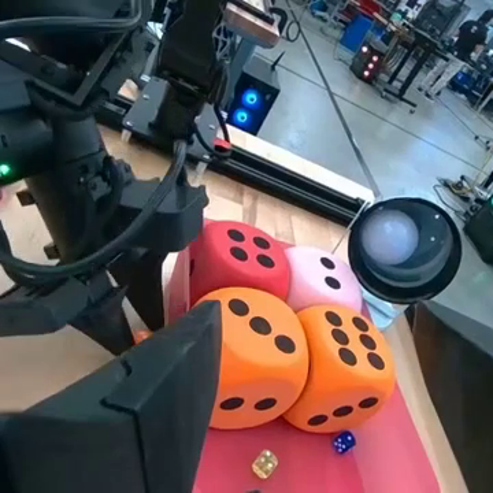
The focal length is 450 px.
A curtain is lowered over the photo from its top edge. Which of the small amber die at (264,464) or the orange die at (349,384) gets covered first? the orange die
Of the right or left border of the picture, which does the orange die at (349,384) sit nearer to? right
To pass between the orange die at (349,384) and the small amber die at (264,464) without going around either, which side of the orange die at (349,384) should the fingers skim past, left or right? left
